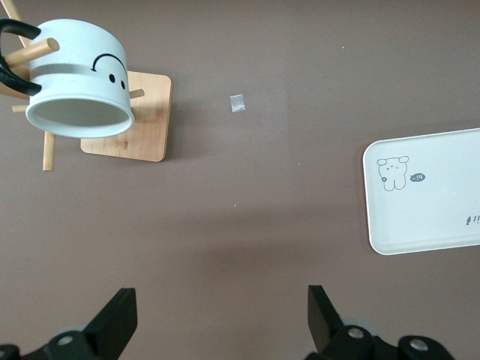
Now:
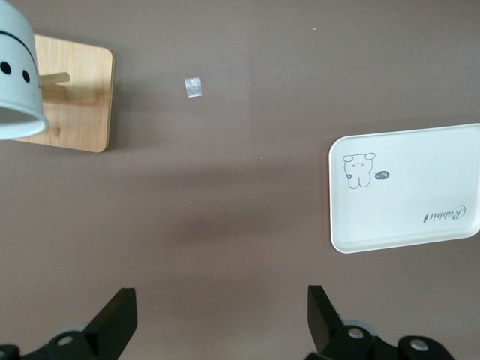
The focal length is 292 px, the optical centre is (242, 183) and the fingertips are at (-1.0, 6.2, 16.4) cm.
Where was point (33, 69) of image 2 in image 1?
[126, 80]
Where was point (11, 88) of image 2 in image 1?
[115, 91]
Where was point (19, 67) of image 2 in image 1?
[119, 78]
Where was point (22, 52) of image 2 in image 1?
[120, 68]
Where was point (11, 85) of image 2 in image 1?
[115, 90]
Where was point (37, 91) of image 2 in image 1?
[128, 96]
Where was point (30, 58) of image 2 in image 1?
[125, 73]
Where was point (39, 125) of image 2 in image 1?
[127, 123]
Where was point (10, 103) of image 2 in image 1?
[114, 102]
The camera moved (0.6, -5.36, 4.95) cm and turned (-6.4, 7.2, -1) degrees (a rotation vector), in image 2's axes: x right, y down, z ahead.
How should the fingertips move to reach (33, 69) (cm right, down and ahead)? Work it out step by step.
In image 1: (126, 80)
Lens distortion: small
Corrected for the turn = (126, 80) rotated by (6.4, -7.2, 1) degrees = (76, 31)
Parallax in x = 76 - 33 = 43 px
Pixels from centre = 76 - 242 = -166 px
Depth = (focal length · move right - pixels from centre · move ahead) / parallax = (292 · 0.6 - (-166) · 4.95) / 43 = (175.2 - (-821.7)) / 43 = 996.9 / 43 = 23.2 cm
Right of the camera ≈ -16.8 cm
Down from the camera ≈ -9.2 cm
From the fingertips = (right, down, depth) - fingertips = (-16.8, -9.2, 23.2) - (-1.0, 6.2, 16.4) = (-15.8, -15.4, 6.8) cm
Between the fingers? no
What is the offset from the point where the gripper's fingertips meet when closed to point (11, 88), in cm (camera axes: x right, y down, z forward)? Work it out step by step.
In image 1: (115, 91)
Lens distortion: small
Corrected for the turn = (115, 91) rotated by (6.4, -7.2, 1) degrees = (64, 43)
Parallax in x = 64 - 11 = 53 px
Pixels from centre = 64 - 242 = -178 px
Depth = (focal length · move right - pixels from centre · move ahead) / parallax = (292 · 0.6 - (-178) · 4.95) / 53 = (175.2 - (-881.1)) / 53 = 1056.3 / 53 = 19.9 cm
Right of the camera ≈ -15.9 cm
Down from the camera ≈ -6.6 cm
From the fingertips = (right, down, depth) - fingertips = (-15.9, -6.6, 19.9) - (-1.0, 6.2, 16.4) = (-14.9, -12.8, 3.5) cm
Between the fingers? no
